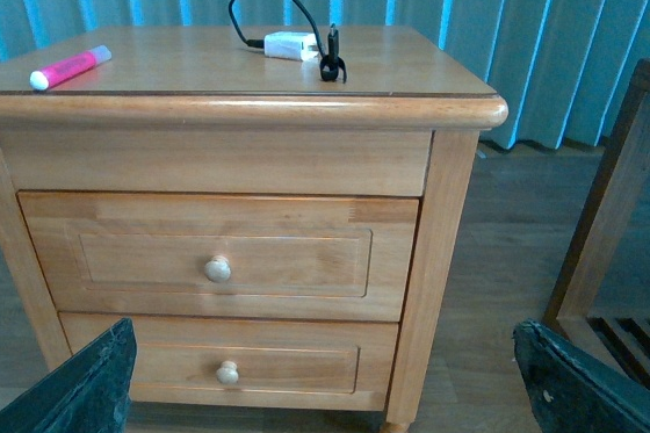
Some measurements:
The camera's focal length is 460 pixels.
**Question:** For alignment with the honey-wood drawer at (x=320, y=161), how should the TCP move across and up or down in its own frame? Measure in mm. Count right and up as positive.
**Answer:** 26, -80

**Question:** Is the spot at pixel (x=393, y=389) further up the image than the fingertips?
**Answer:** no

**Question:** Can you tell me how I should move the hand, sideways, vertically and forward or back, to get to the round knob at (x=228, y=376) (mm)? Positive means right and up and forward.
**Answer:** -67, -337, 289

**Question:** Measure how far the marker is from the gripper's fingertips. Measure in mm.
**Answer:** 383

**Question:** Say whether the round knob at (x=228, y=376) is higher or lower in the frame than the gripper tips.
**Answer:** lower

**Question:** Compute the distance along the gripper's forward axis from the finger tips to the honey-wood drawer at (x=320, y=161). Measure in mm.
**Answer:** 292

